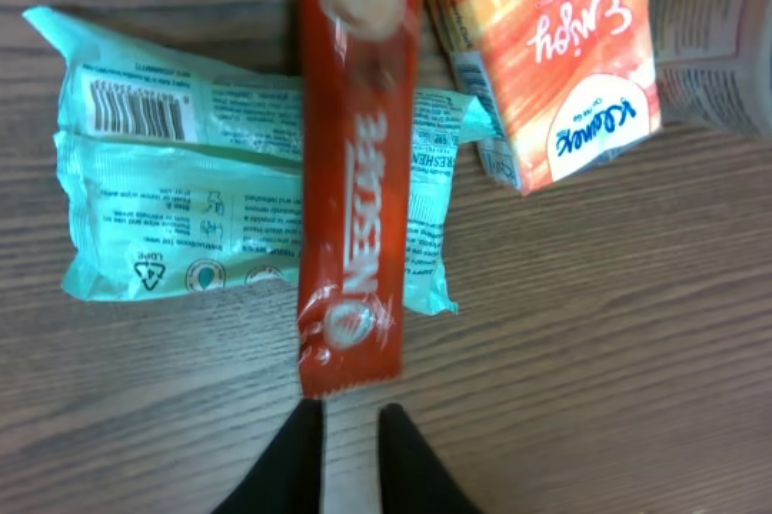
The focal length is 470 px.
For the TCP to aim directly at the small orange packet seen at (359, 33), the required in-plane correction is 0.001 m right and 0.073 m up.
To be level with the small orange packet seen at (359, 33), the gripper must still advance 0.048 m.
